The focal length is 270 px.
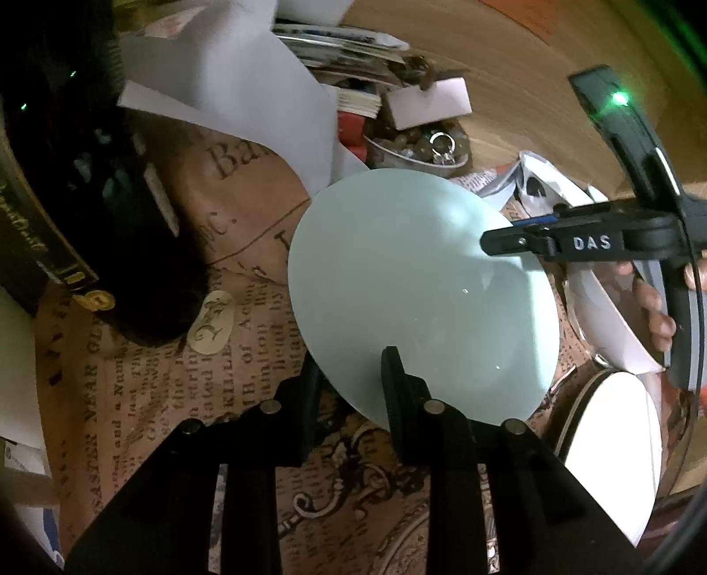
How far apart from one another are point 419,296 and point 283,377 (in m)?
0.092

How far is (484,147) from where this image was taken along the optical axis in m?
0.281

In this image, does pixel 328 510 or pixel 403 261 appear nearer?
pixel 328 510

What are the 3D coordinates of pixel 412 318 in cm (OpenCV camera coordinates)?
(3.4, 1.9, 15.5)

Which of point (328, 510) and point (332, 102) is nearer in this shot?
point (328, 510)

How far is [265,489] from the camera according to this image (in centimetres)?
4.6

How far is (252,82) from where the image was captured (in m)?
0.095

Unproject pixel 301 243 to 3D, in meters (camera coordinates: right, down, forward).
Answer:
(-0.027, -0.021, 0.135)

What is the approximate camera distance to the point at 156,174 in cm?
9.1

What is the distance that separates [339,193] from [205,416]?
5.66 inches

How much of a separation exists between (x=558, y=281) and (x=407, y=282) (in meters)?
0.158

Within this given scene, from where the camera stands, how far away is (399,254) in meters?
0.169

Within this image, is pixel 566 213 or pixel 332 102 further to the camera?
pixel 566 213

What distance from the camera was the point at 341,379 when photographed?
113 millimetres

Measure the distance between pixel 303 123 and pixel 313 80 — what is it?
0.025 meters

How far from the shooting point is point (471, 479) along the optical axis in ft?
0.155

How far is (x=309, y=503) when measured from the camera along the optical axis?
0.091 metres

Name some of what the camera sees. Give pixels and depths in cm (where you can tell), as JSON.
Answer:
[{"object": "printed paper", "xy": [176, 398], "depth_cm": 10.6}, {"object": "white plate", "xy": [619, 442]}]
